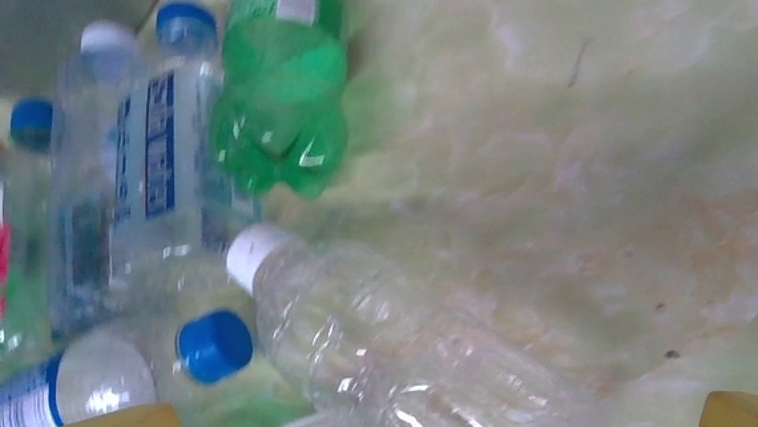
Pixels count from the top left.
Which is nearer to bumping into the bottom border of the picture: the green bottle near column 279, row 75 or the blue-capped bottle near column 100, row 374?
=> the blue-capped bottle
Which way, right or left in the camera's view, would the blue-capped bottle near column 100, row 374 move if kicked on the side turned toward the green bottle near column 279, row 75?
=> left
